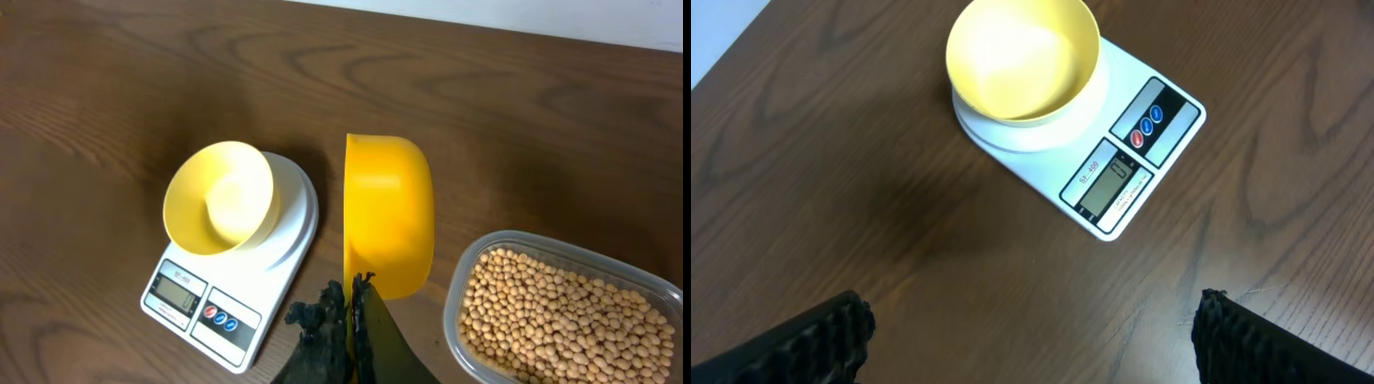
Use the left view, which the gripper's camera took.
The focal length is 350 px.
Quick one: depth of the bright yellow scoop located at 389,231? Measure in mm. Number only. 112
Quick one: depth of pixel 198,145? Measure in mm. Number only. 474
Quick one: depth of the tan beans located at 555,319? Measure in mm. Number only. 260
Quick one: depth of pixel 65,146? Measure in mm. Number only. 532
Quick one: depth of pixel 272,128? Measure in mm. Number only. 456
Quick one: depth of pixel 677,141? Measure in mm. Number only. 344
